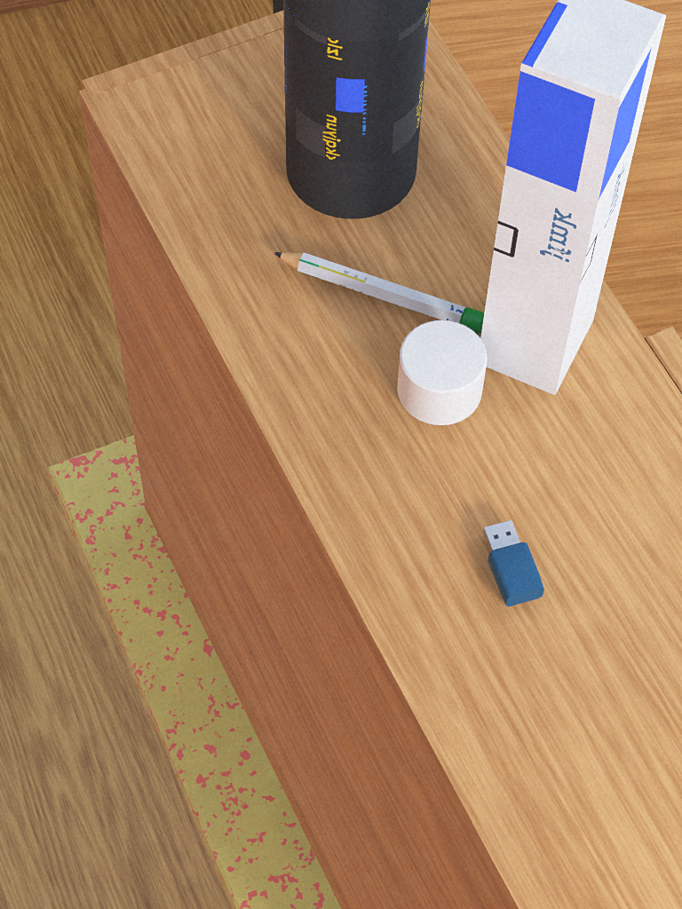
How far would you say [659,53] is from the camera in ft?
3.23

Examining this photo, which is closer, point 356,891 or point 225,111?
point 225,111

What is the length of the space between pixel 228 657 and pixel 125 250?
0.31m

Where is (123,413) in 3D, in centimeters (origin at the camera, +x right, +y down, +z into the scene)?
(-27.8, -5.3, 235.9)

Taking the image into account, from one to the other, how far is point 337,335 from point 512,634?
15.8 cm

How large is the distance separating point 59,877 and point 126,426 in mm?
588

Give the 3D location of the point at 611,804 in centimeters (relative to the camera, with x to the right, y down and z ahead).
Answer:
(10.2, 13.2, 69.5)

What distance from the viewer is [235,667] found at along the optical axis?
3.671 ft

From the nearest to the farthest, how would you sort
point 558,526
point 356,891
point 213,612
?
point 558,526
point 356,891
point 213,612

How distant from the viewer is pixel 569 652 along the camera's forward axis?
28.59 inches

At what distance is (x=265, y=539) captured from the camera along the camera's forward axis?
0.86 metres

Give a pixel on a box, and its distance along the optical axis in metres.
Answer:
[566,182], 0.669 metres

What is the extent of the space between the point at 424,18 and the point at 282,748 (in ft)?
1.57

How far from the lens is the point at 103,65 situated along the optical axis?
2.65 m

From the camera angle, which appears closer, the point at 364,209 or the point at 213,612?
the point at 364,209

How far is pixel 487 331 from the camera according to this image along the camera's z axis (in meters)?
0.77

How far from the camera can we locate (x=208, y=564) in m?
1.06

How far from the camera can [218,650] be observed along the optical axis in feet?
3.80

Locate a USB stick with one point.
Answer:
(512, 565)
